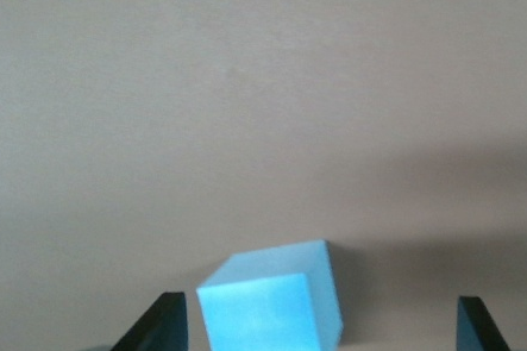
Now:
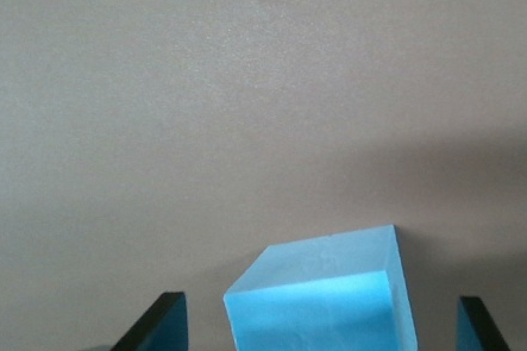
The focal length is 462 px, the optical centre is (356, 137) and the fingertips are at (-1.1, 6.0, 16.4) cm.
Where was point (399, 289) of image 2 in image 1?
[320, 285]
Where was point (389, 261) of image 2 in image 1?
[315, 265]
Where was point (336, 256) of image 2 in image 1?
[277, 262]
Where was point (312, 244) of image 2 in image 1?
[264, 253]
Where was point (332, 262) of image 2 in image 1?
[274, 267]
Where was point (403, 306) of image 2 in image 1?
[325, 297]
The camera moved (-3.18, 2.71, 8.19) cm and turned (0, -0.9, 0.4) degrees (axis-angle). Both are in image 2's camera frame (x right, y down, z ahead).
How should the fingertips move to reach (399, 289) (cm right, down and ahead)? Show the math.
Same point in image 1: (320, 285)
Lens distortion: small
Without the rotation = (320, 285) rotated by (0, 0.9, -0.4) degrees = (328, 285)
Shift in x = 328 - 399 = -71 px
Pixels from centre = 328 - 356 = -28 px
Depth = (focal length × move right - pixels from centre × move ahead) / shift = (462 × (-3.18) - (-28) × 8.19) / (-71) = (-1469.16 - (-229.32)) / (-71) = -1239.84 / (-71) = 17.5 cm
Right of the camera = (x - centre x) × depth / focal length = (399 - 356) × 17.5 / 462 = 1.6 cm
Down from the camera = (y - centre y) × depth / focal length = (289 - 137) × 17.5 / 462 = 5.8 cm
Offset = (right, down, depth) - fingertips = (1.6, 5.8, 17.5) - (-1.1, 6.0, 16.4) = (2.7, -0.2, 1.1) cm
Would the fingertips close on that exact spot? maybe
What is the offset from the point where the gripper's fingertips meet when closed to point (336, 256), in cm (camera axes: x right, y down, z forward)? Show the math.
Same point in image 1: (277, 262)
Lens distortion: small
Without the rotation = (277, 262) rotated by (0, 0.9, -0.4) degrees = (285, 262)
Shift in x = 285 - 336 = -51 px
Pixels from centre = 285 - 356 = -71 px
Depth = (focal length × move right - pixels from centre × move ahead) / shift = (462 × (-3.18) - (-71) × 8.19) / (-51) = (-1469.16 - (-581.49)) / (-51) = -887.67 / (-51) = 17.4 cm
Right of the camera = (x - centre x) × depth / focal length = (336 - 356) × 17.4 / 462 = -0.8 cm
Down from the camera = (y - centre y) × depth / focal length = (256 - 137) × 17.4 / 462 = 4.5 cm
Offset = (right, down, depth) - fingertips = (-0.8, 4.5, 17.4) - (-1.1, 6.0, 16.4) = (0.3, -1.5, 1.0) cm
Would the fingertips close on that exact spot? maybe
